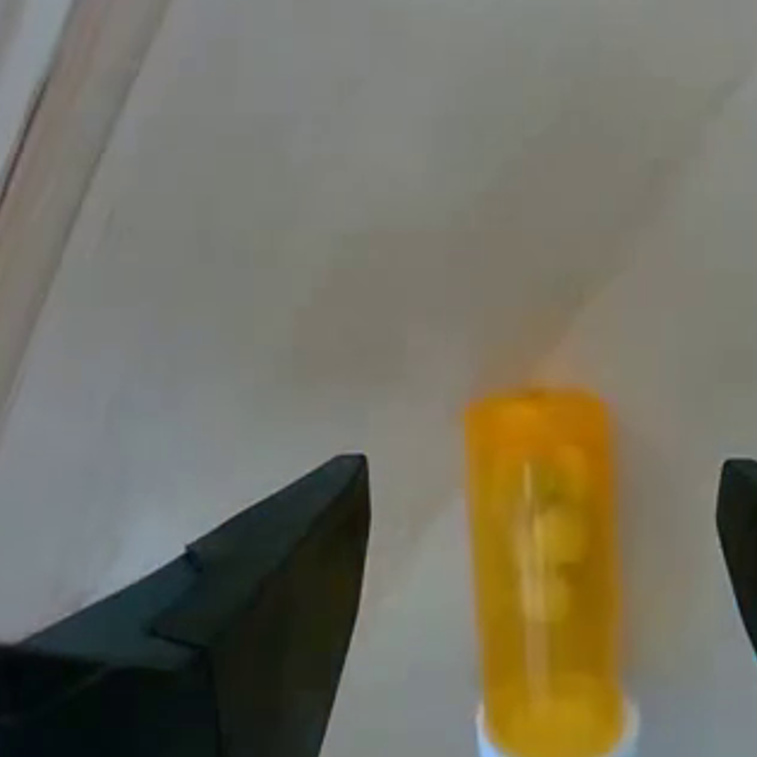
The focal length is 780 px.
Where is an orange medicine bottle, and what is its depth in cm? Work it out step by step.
Location: (556, 712)
Edge pixels: (474, 591), (618, 585)
Size in the image = sqrt((618 - 474)**2 + (591 - 585)**2) = 144 px
True size ~ 2.5 cm
Depth = focal length * true size / size in the image = 780 * 2.5 / 144 = 13.5 cm
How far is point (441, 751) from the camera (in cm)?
16.9
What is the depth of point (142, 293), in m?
0.136
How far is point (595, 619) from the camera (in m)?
0.133
